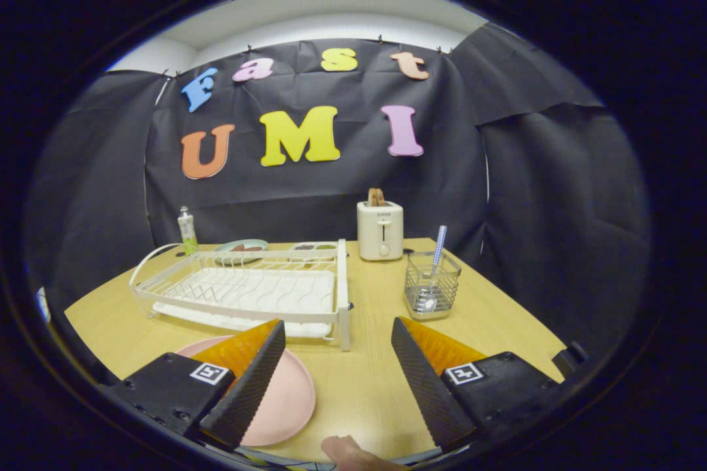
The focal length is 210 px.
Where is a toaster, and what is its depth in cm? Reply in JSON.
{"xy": [380, 230], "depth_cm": 58.1}
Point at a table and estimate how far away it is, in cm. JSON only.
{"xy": [361, 385], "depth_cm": 19.5}
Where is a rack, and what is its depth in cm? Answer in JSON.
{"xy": [244, 287], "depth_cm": 44.0}
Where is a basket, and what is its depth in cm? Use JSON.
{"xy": [431, 284], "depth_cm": 34.0}
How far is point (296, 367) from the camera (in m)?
0.20
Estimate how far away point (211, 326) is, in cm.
28.5
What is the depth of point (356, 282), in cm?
50.9
